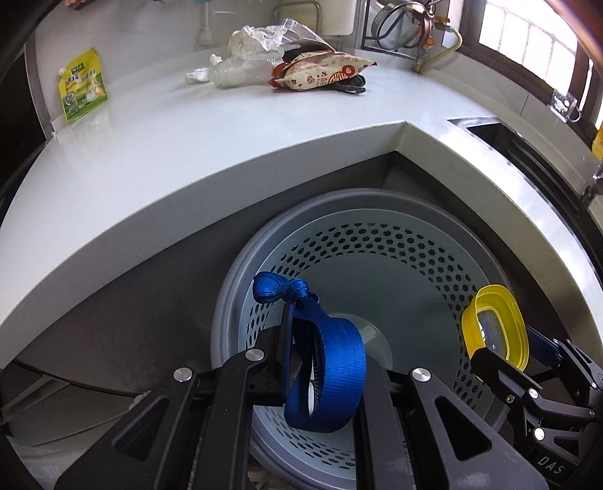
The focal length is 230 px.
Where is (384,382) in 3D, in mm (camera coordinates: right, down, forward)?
(27, 42, 63)

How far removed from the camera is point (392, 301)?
0.319m

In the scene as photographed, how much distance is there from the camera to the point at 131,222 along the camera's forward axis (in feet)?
0.326

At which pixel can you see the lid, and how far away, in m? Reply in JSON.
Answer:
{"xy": [493, 328], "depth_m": 0.126}

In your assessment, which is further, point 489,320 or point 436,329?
point 436,329

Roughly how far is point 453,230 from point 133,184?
0.901 feet

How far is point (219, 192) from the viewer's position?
0.128 meters

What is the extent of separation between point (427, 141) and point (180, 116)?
0.234 m

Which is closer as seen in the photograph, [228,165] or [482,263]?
[228,165]

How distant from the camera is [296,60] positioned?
179 millimetres

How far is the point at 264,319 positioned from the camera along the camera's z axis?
21.3 cm

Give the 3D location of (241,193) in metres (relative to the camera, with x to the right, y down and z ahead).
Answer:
(-0.038, -0.037, 0.139)

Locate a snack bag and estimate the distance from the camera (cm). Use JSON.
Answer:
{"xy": [320, 70], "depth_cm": 18.9}

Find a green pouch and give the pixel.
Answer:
[81, 85]

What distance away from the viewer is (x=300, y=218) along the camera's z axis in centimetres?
19.4

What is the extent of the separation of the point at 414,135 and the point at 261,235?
0.173m

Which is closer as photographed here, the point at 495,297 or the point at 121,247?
the point at 121,247

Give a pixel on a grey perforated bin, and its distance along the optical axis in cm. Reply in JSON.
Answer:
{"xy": [377, 241], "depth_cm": 25.6}

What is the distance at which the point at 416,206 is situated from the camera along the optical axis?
20.7 cm

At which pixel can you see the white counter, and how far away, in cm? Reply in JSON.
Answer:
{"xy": [188, 150], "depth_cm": 13.0}

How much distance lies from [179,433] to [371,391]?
5.8 centimetres

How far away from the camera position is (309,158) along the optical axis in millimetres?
153
